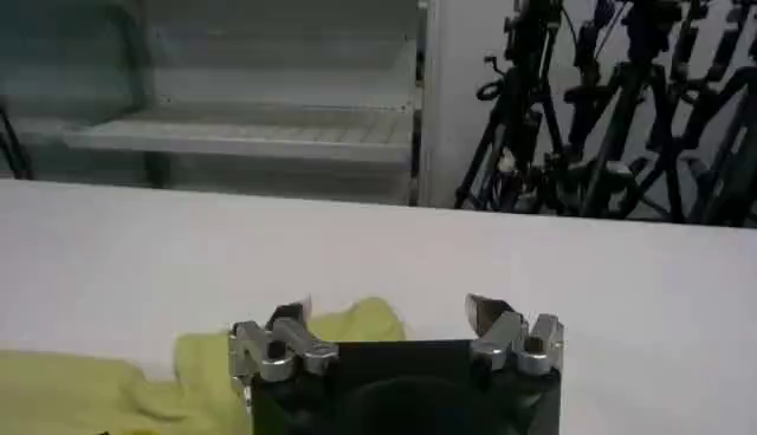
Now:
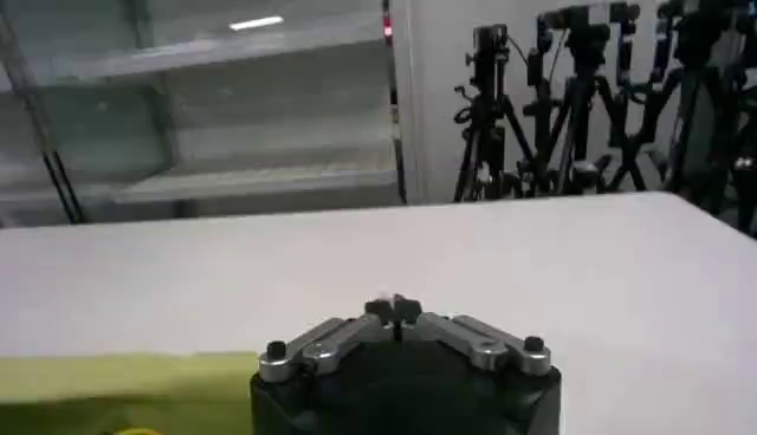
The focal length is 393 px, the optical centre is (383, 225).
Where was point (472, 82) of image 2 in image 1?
[508, 53]
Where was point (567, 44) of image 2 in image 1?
[624, 21]
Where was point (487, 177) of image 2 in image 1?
[511, 169]
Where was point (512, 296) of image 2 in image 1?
[633, 401]
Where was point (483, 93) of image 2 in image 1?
[519, 68]
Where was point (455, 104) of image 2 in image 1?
[482, 77]
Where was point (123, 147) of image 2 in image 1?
[83, 78]
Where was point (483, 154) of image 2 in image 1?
[511, 140]
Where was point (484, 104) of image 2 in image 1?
[520, 82]
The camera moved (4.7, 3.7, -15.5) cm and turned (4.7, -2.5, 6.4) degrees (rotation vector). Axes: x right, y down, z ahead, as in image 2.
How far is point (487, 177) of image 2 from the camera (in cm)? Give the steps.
Match in image 1: (511, 169)
Lens distortion: small
Without the rotation = (511, 169) rotated by (-4.7, 2.5, -6.4) degrees = (524, 186)
Shift in x = 524 - 487 = 37 px
Pixels from centre = 524 - 383 = 141 px
Depth = (focal length * move right - pixels from centre * move ahead) / shift = (393 * 4.7 - 141 * (-15.5)) / 37 = (1847.1 - (-2185.5)) / 37 = 4032.6 / 37 = 109.0 cm
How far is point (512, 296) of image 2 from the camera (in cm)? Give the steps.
Match in image 1: (633, 401)
Lens distortion: small
Without the rotation = (633, 401) rotated by (-4.7, 2.5, -6.4) degrees = (690, 415)
Shift in x = 690 - 512 = 178 px
Pixels from centre = 690 - 383 = 307 px
Depth = (focal length * move right - pixels from centre * move ahead) / shift = (393 * 4.7 - 307 * (-15.5)) / 178 = (1847.1 - (-4758.5)) / 178 = 6605.6 / 178 = 37.1 cm
